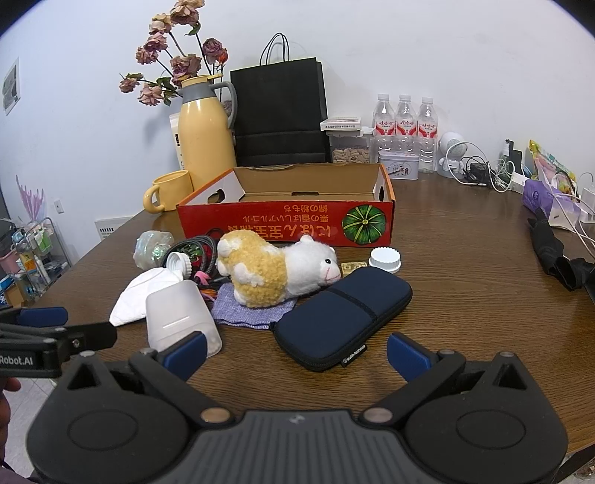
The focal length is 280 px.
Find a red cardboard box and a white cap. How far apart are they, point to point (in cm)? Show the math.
Red cardboard box: pixel (335, 204), depth ≈ 35.1 cm
White cap: pixel (383, 257), depth ≈ 33.0 cm
Offset across the image ≈ 9.0 cm
Depth offset = 35.1 - 33.0 = 2.1 cm
Distance = sqrt(offset across the image^2 + depth offset^2) = sqrt(9.0^2 + 2.1^2) = 9.2 cm
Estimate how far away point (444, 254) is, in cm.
35.5
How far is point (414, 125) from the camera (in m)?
0.643
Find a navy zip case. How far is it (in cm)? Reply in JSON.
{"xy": [335, 321], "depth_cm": 23.4}
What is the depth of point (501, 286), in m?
0.283
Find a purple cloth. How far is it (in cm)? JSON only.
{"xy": [228, 311], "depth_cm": 28.4}
